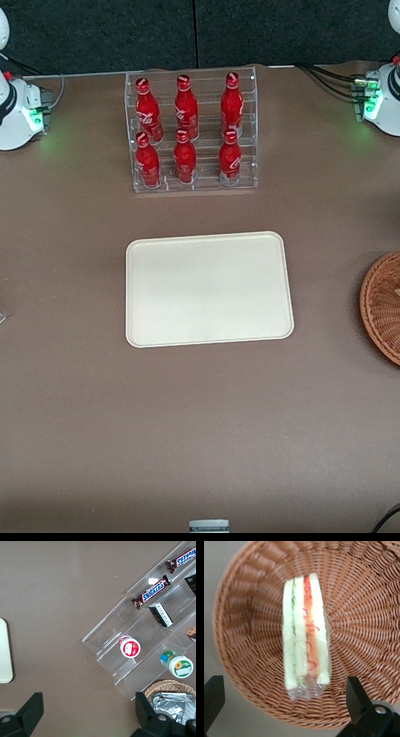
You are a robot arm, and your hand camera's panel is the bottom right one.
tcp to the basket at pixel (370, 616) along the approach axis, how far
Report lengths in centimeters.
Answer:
approximately 15.0 cm
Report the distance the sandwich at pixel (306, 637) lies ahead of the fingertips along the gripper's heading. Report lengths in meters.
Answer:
approximately 0.065 m
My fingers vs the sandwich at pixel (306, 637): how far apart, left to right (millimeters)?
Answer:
17 mm right
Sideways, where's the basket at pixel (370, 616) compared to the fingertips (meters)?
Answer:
0.114 m right
